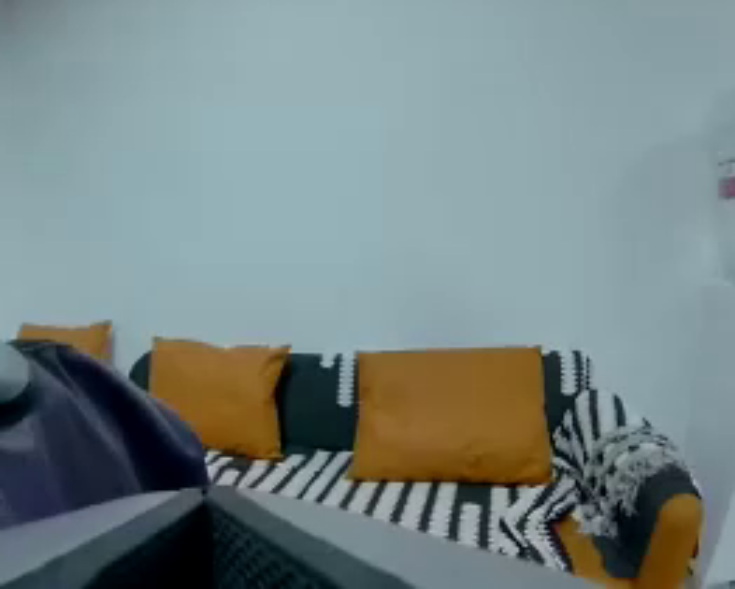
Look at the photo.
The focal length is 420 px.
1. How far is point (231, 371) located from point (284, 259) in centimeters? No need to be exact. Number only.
43
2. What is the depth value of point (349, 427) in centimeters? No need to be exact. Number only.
139
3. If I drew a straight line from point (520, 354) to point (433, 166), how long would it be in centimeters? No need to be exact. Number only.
62
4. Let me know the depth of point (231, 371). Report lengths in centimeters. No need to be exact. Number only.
130
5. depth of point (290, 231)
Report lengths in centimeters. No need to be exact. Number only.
145
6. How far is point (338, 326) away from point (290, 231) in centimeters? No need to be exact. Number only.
37
